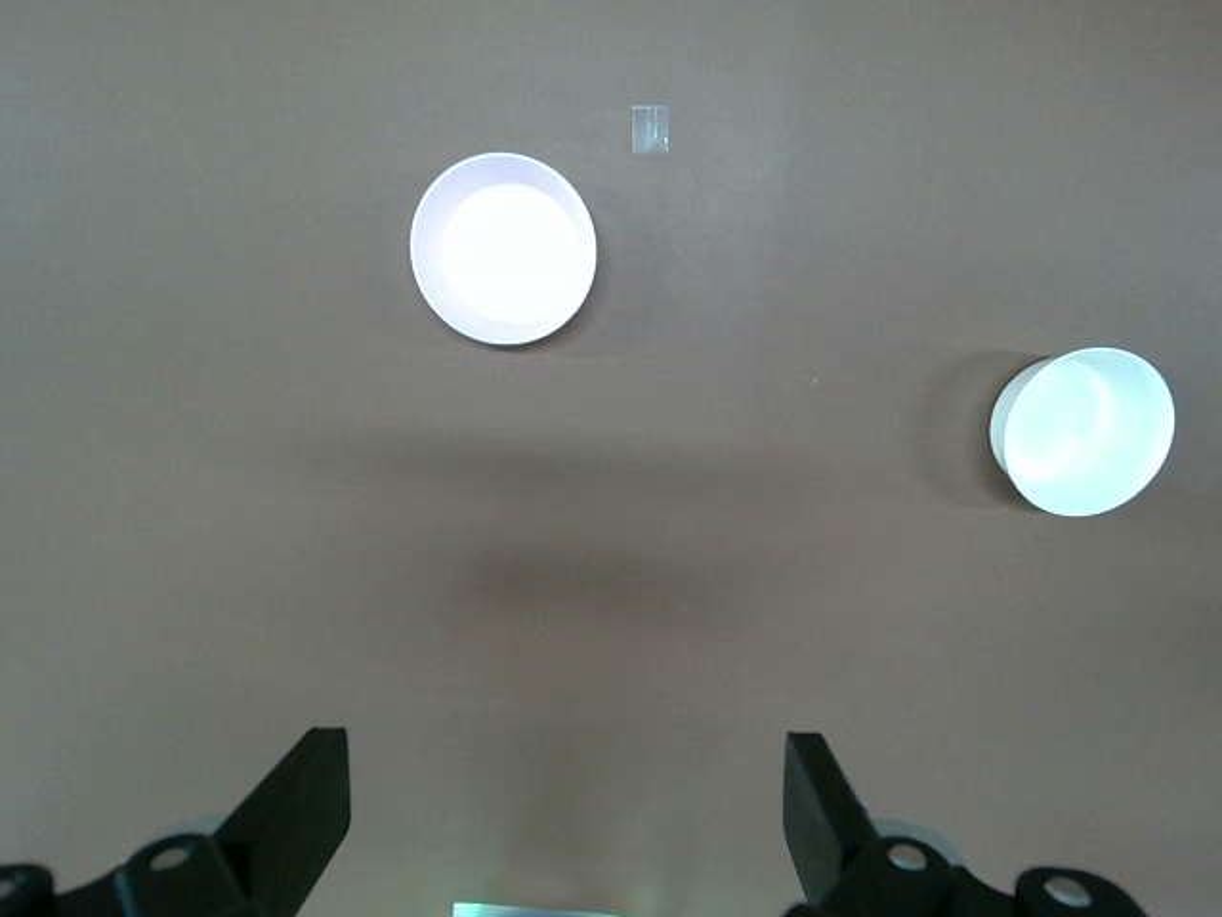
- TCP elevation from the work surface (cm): 38.5
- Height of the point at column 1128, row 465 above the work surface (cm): 1.6
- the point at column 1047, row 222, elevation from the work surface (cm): 0.0
